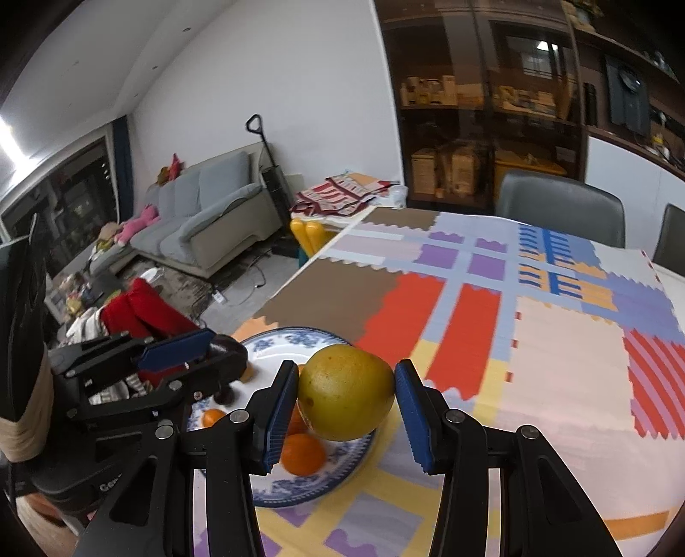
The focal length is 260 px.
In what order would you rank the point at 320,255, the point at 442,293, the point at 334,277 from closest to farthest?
the point at 442,293 < the point at 334,277 < the point at 320,255

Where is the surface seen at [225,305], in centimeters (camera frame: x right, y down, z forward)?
(-83.5, 6.7, 168.2)

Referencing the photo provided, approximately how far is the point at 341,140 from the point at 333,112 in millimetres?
207

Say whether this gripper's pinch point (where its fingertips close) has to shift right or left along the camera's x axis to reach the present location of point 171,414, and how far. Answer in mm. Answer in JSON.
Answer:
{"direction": "left", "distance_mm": 79}

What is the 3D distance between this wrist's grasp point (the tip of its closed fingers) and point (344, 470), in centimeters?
12.4

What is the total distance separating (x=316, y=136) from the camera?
1.553m

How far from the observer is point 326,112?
4.593ft

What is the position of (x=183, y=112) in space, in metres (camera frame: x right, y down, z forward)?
(-1.776, -1.983, 1.936)

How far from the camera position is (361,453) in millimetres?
197

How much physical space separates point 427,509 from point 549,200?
636 mm

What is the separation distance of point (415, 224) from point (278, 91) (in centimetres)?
169.8

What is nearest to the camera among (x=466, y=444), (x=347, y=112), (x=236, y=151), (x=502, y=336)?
(x=466, y=444)

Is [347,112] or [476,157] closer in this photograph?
[476,157]

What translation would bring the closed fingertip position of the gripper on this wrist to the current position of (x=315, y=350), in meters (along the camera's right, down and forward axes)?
(-0.038, 0.028, 0.176)

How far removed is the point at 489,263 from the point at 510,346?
0.576ft

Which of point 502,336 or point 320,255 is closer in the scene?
point 502,336

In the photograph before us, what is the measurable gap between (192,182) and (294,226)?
6.170ft

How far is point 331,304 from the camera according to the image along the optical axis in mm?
379

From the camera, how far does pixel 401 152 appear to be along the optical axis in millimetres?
1083

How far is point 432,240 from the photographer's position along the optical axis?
1.542ft

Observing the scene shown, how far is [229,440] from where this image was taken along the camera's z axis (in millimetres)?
63

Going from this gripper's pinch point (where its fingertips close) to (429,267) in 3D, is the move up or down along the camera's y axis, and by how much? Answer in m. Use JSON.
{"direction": "up", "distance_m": 0.081}

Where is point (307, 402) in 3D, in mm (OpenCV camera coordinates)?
(-17, 45, 106)

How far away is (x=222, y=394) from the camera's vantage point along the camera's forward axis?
10.08 inches

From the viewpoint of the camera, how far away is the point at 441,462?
0.061 meters

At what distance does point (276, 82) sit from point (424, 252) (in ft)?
5.971

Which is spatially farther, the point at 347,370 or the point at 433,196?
the point at 433,196
